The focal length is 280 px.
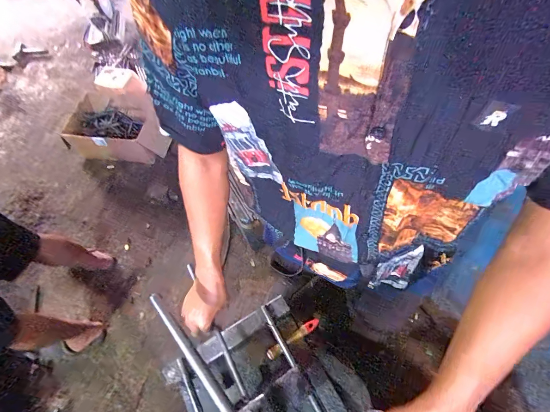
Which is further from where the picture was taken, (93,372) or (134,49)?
(134,49)

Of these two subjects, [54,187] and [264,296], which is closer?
[264,296]

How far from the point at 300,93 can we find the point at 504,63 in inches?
4.92

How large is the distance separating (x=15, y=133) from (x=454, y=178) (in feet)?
8.176

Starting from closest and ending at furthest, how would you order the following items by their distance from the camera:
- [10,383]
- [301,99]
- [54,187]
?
1. [301,99]
2. [10,383]
3. [54,187]

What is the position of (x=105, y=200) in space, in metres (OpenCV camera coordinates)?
(-1.078, -0.034, 1.781)

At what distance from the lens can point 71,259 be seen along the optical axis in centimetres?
153.1

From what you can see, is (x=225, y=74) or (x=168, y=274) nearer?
(x=225, y=74)

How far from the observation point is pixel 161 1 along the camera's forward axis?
0.740 feet

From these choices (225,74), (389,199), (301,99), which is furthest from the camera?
(389,199)

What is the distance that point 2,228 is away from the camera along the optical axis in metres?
0.965

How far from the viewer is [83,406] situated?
45.37 inches

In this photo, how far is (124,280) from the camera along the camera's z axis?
1.386m

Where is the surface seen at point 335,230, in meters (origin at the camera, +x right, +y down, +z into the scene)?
(0.079, 0.032, 0.365)

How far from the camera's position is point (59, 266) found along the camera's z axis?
1.475 metres

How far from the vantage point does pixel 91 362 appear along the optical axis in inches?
48.77

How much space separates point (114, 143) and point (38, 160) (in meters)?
0.552

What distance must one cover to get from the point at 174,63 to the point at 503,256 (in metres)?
0.435

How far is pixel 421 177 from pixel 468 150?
0.040 meters

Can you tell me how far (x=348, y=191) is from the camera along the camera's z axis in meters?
0.300

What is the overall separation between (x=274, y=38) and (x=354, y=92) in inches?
2.69

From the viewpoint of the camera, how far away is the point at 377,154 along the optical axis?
0.799ft

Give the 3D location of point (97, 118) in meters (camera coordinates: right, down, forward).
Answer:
(-1.066, -0.527, 1.683)
